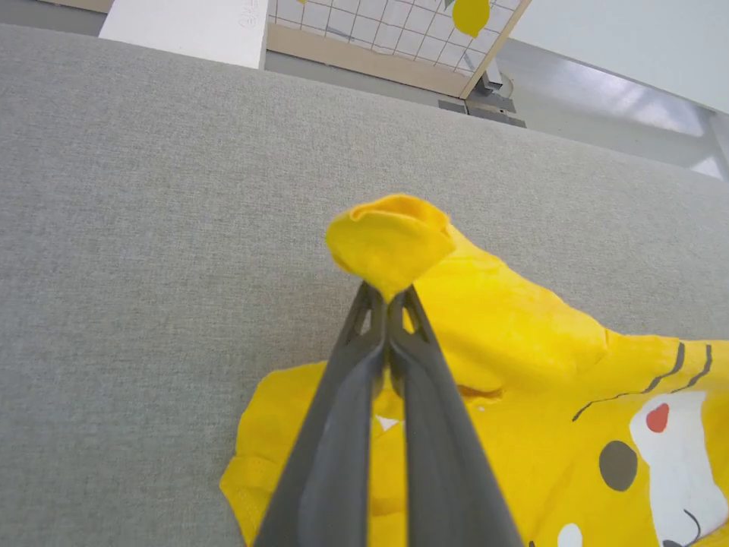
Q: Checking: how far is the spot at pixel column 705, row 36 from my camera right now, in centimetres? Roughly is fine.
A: 92
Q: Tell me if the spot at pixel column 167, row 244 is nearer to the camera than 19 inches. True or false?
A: True
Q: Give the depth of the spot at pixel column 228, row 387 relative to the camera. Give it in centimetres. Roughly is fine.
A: 19
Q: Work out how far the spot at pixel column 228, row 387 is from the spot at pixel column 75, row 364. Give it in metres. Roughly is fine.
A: 0.07
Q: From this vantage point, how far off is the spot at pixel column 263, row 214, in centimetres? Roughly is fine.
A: 23
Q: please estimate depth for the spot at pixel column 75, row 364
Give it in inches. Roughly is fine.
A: 7
